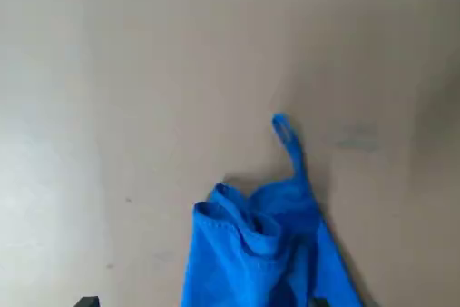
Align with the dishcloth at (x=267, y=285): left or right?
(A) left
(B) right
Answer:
B
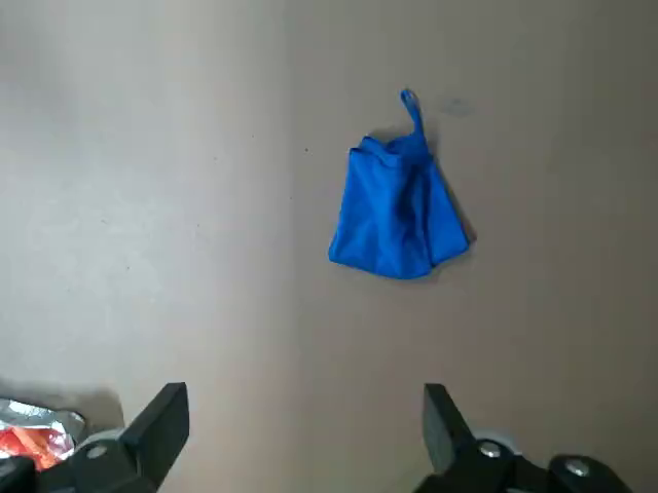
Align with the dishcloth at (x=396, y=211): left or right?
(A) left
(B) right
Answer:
B
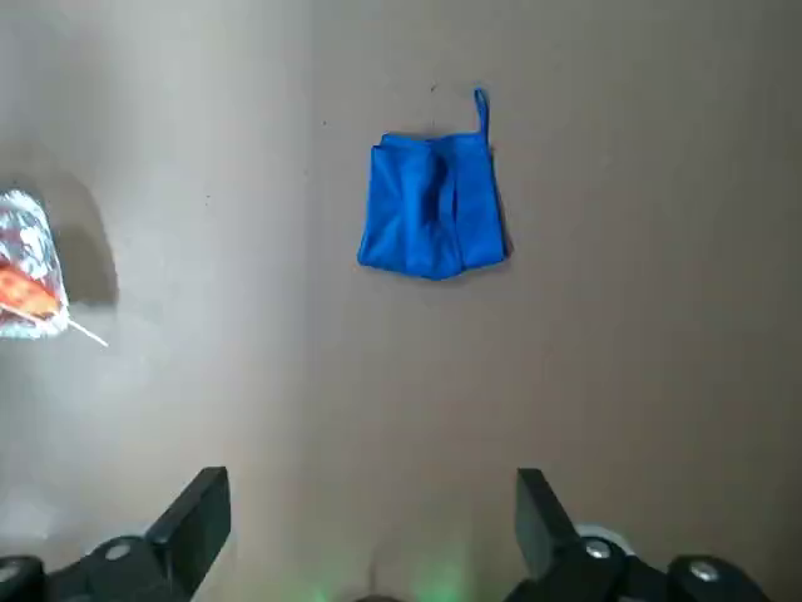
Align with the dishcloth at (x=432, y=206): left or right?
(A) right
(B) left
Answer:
A
